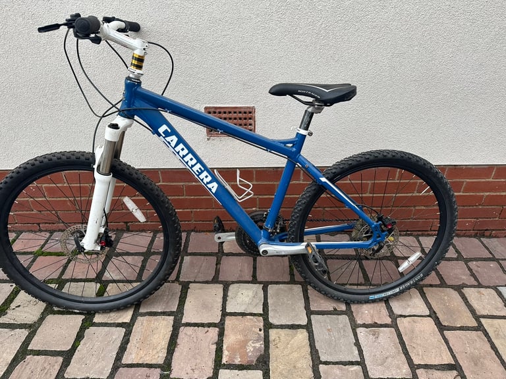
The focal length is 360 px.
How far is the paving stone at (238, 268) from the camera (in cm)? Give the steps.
Opposite edges: (219, 269), (252, 269)
Real span ≈ 22.3 cm
Span in pixels = 252 - 219 = 33 px
Depth = focal length × real span / span in pixels = 360 × 22.3 / 33 = 243.3 cm
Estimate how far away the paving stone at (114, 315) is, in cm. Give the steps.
Opposite edges: (93, 321), (133, 313)
Real span ≈ 23.6 cm
Span in pixels = √((133 - 93)² + (321 - 313)²) = 41 px
Depth = focal length × real span / span in pixels = 360 × 23.6 / 41 = 207.2 cm
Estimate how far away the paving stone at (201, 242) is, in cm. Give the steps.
Opposite edges: (188, 244), (218, 245)
Real span ≈ 21.9 cm
Span in pixels = √((218 - 188)² + (245 - 244)²) = 30 px
Depth = focal length × real span / span in pixels = 360 × 21.9 / 30 = 262.8 cm
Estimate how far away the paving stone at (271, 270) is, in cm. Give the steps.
Opposite edges: (256, 269), (289, 269)
Real span ≈ 22.1 cm
Span in pixels = 289 - 256 = 33 px
Depth = focal length × real span / span in pixels = 360 × 22.1 / 33 = 241.1 cm
